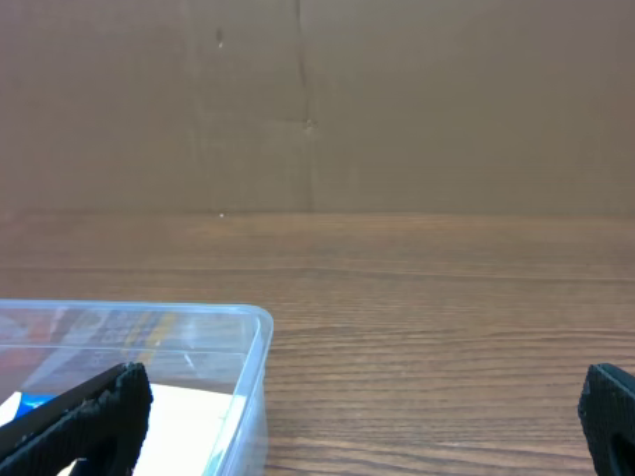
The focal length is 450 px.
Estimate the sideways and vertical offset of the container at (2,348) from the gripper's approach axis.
239 mm left, then 129 mm down
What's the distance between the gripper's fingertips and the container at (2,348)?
317 mm
